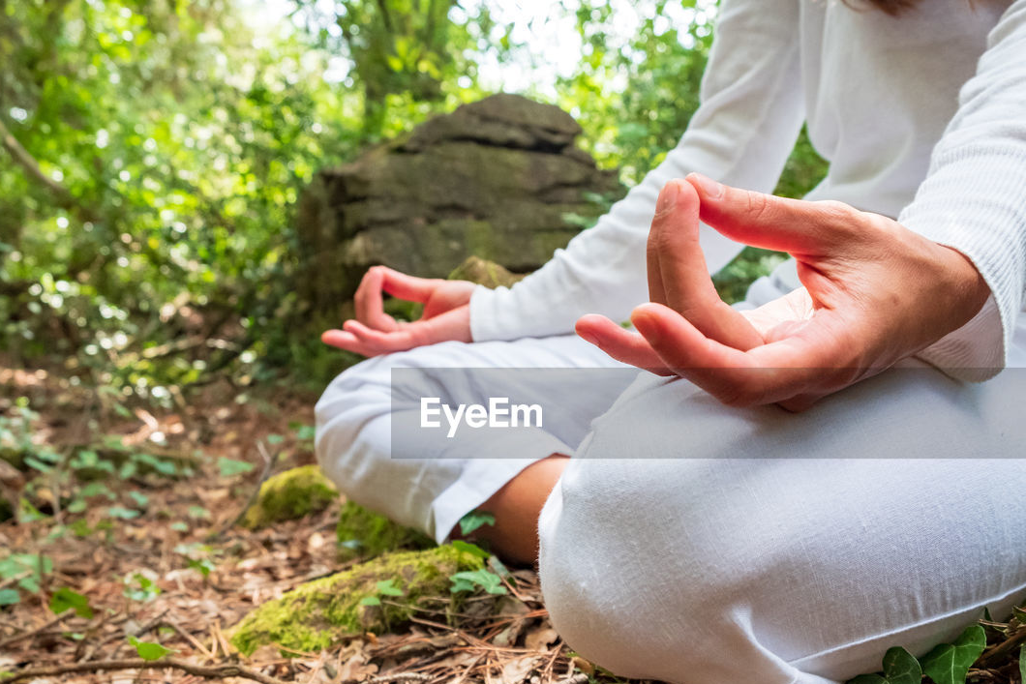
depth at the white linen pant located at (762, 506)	0.502 m
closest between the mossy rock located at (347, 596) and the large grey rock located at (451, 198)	the mossy rock
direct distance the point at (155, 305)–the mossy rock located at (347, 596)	2.201 m
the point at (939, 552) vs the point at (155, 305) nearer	the point at (939, 552)
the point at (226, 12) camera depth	3.076 m
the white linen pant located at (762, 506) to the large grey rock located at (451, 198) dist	1.795 m
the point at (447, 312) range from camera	1.067 m
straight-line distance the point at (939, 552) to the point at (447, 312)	0.669 m
